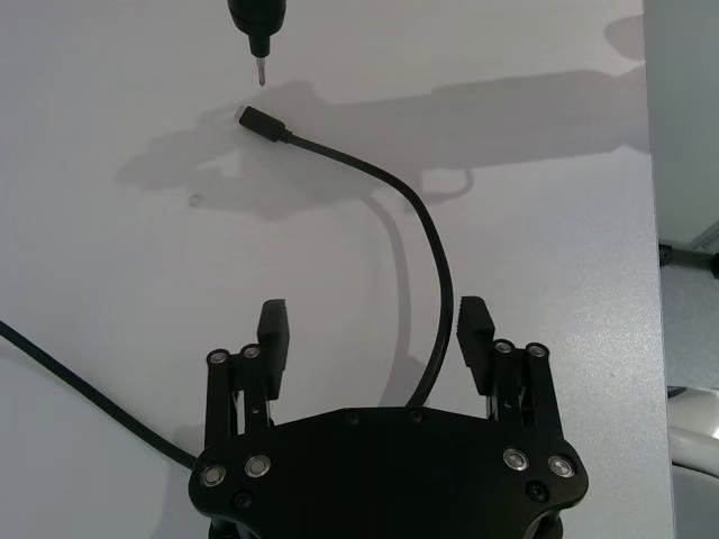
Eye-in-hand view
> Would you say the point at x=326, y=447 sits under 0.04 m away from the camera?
no
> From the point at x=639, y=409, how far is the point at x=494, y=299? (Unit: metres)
Approximately 0.086 m.
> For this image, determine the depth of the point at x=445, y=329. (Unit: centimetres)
Looks like 23.6 cm.
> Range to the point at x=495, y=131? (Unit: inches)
Looks like 11.8 in.
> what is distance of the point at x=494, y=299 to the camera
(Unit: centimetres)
Depth: 24.2 cm.
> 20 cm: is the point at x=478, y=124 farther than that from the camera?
yes
